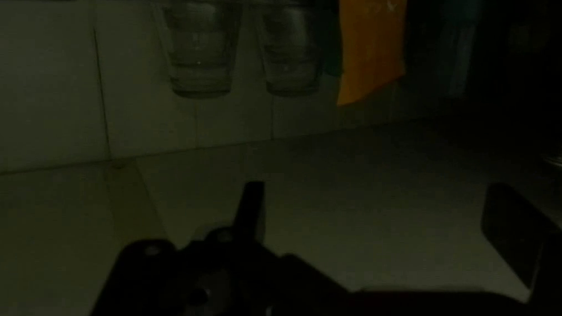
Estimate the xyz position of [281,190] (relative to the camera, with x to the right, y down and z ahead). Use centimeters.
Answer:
(0.0, 2.8, 34.9)

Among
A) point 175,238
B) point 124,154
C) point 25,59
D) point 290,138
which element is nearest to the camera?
point 175,238

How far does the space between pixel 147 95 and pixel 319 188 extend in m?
0.18

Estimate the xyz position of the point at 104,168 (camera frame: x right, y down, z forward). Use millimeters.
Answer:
(-157, 10, 372)

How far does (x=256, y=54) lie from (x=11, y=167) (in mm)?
237

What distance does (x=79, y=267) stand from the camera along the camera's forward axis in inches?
9.91

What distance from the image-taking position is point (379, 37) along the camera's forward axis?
268mm

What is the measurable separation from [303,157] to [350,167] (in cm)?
4.9

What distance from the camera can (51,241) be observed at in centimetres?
27.4

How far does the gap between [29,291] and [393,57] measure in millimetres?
273

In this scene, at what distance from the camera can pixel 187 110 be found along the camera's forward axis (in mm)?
400

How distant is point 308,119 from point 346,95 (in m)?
0.24

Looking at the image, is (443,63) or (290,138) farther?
(290,138)

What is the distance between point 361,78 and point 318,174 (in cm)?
15.4

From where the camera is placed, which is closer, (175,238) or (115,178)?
(175,238)

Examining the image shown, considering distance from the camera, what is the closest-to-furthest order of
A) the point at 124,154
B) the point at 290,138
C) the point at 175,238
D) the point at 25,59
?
the point at 175,238, the point at 25,59, the point at 124,154, the point at 290,138

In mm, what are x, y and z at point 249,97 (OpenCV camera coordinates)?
(-32, -63, 421)

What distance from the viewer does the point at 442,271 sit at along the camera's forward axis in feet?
0.85

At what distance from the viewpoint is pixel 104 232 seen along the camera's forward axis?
0.28 meters

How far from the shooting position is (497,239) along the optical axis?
14.7cm

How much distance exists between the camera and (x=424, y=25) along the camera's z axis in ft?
1.14

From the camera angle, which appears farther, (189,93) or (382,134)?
(382,134)

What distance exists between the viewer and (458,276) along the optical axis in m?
0.26
